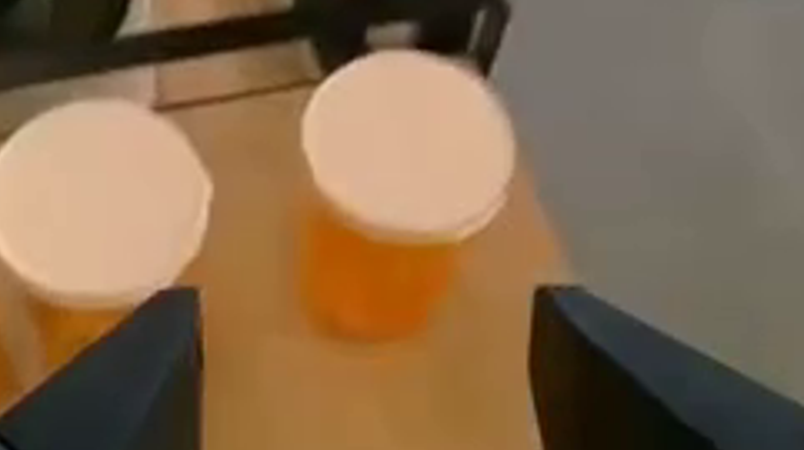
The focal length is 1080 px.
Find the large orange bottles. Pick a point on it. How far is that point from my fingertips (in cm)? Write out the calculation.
Where the fingertips would meet: pixel (384, 328), depth ≈ 10.9 cm
Large orange bottles: pixel (98, 228), depth ≈ 21.2 cm
Ahead = object depth - fingertip depth = 21.2 - 10.9 = 10.3 cm
Right of the fingertips ≈ -4.6 cm
Down from the fingertips ≈ -0.2 cm
Straight-line distance = √(ahead² + right² + down²) = √(10.3² + (-4.6)² + (-0.2)²) = 11.3 cm
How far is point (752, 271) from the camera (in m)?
1.443
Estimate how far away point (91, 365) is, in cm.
8.6
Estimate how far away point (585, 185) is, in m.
1.508
